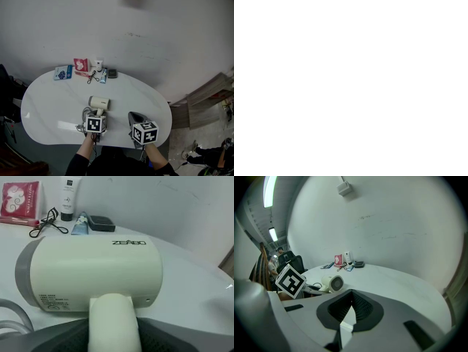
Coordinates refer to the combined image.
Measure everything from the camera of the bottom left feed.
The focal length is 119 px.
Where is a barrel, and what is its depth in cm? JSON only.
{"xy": [93, 275], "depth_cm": 9.1}
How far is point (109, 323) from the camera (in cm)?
7.7
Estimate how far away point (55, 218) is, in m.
0.29
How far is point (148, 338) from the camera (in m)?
0.07
